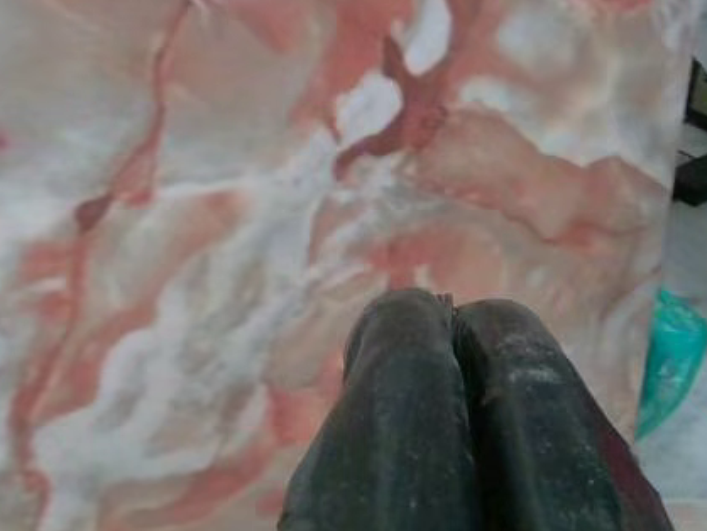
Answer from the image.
Query: I'd like the distance from the camera to point 545,257.
Result: 33.4 cm.
Query: At what distance from the camera does point 137,296 appear?
Result: 24.6 cm.
Query: From the camera's point of view, how much farther is point 153,516 than point 87,398?
Result: 4.2 cm.
